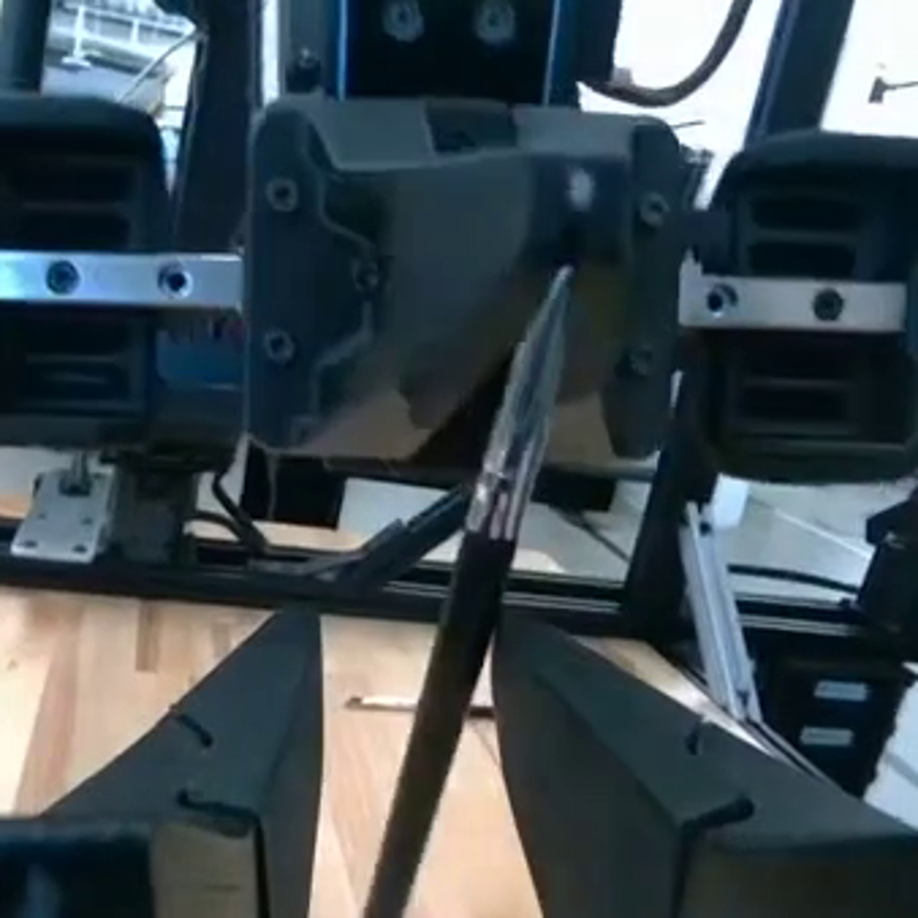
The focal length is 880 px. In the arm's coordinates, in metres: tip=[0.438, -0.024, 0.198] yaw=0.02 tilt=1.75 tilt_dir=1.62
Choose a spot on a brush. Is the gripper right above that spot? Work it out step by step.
Brush: at (465, 582)
Spot straight below the gripper: (417, 659)
Error right in the image ≈ 0.004 m
Error up in the image ≈ 0.002 m
Image right, in the arm's axes = (cos(yaw), sin(yaw)) = (cos(0.02), sin(0.02)) = (1.000, 0.020)
Image up, in the arm's axes = (-sin(yaw), cos(yaw)) = (-0.020, 1.000)
Move = error right · image right + error up · image up = 0.004 · (1.000, 0.020) + 0.002 · (-0.020, 1.000) = (0.004, 0.002) m
Target = tip + move = (0.438, -0.024) + (0.004, 0.002) = (0.442, -0.022) m
Distance to move = √(0.004² + 0.002²) = 0.004 m
Lined up (within 0.02 m)? 0.004 < 0.02, so yes
